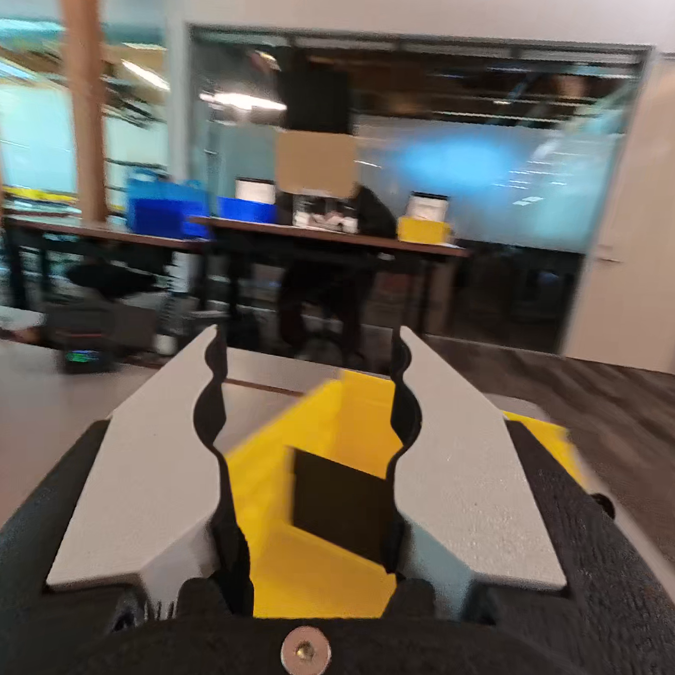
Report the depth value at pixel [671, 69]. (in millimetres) 3444mm
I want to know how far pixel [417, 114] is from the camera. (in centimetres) 379.3cm
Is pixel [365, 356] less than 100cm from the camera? No
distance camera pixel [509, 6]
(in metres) 3.442m
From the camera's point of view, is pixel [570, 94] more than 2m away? Yes
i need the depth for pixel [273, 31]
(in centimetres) 370.1cm
